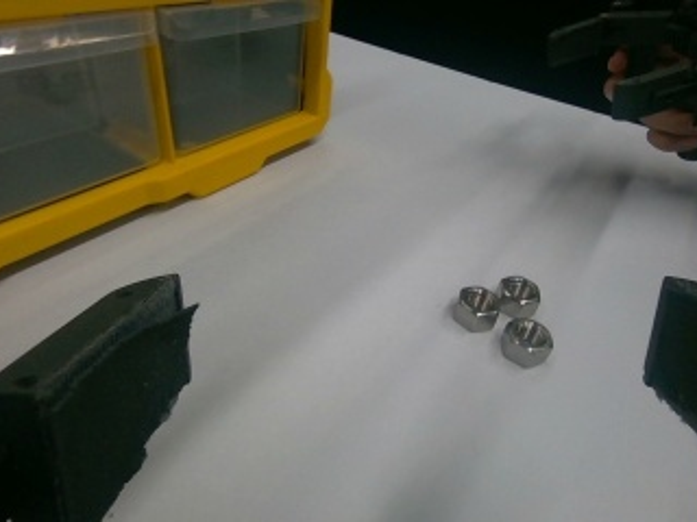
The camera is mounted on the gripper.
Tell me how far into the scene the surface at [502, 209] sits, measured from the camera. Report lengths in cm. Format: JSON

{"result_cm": 33.1}

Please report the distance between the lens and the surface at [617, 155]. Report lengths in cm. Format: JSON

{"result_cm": 42.6}

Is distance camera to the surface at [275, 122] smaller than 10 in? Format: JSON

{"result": false}

